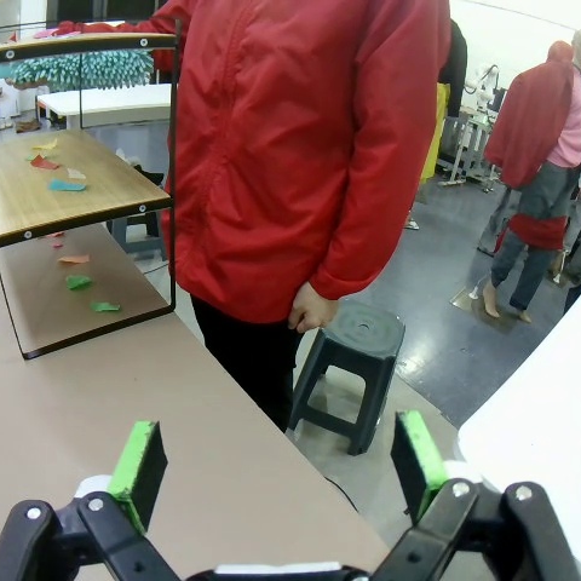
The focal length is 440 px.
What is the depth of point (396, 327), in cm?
135.3
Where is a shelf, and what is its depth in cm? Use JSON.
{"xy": [24, 206], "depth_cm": 43.1}
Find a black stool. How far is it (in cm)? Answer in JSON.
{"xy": [351, 362], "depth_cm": 126.5}
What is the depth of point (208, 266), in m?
0.75
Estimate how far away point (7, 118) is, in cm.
458.6
